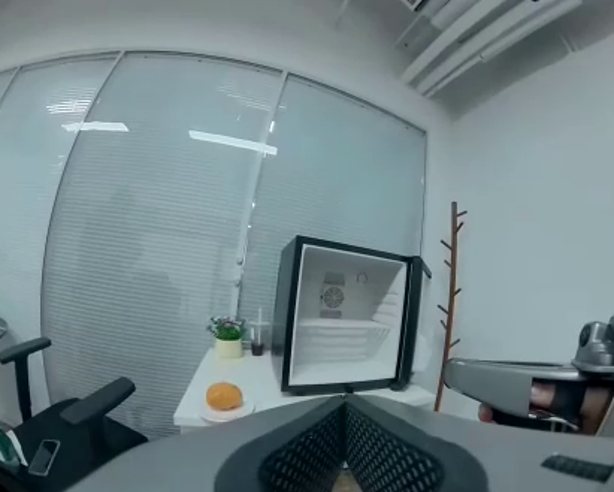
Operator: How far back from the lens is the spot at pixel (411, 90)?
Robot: I'd say 149.9 cm.
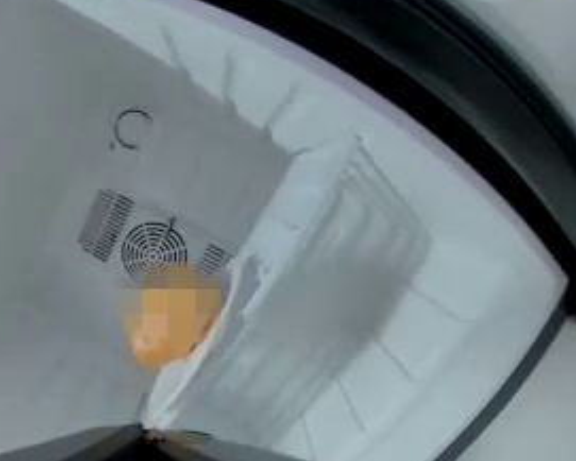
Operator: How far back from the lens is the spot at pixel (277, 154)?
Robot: I'd say 34.9 cm.
